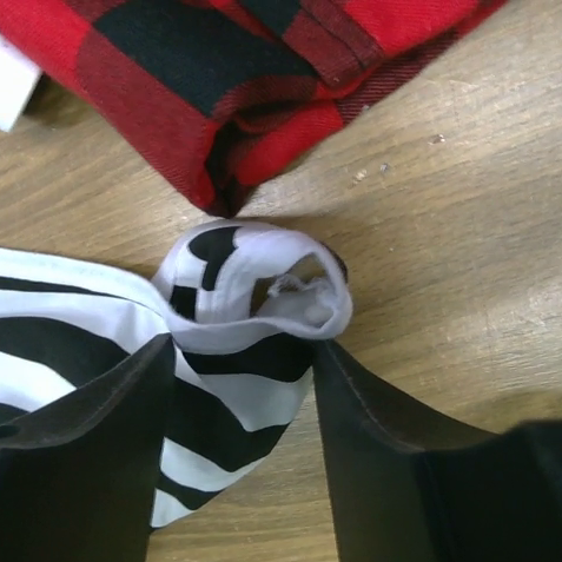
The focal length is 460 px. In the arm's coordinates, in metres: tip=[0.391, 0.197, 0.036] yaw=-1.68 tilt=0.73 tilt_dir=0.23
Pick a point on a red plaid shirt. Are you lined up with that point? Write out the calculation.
Red plaid shirt: pixel (219, 88)
Where the gripper would land if lowered straight down: (242, 346)
Error right in the picture ≈ 0.007 m, after correcting for the viewing angle (in raw pixels, the point is left of the landing spot)
Error up in the picture ≈ 0.071 m
Picture right, in the arm's axes = (cos(yaw), sin(yaw)) = (cos(-1.68), sin(-1.68)) = (-0.109, -0.994)
Picture up, in the arm's axes = (-sin(yaw), cos(yaw)) = (0.994, -0.109)
Move = error right × picture right + error up × picture up = 0.007 × (-0.109, -0.994) + 0.071 × (0.994, -0.109) = (0.070, -0.015) m
Target = tip + move = (0.391, 0.197) + (0.070, -0.015) = (0.461, 0.182) m
Distance to move = √(0.070² + (-0.015)²) = 0.072 m
Lined up (within 0.02 m)? 0.072 ≥ 0.02, so no
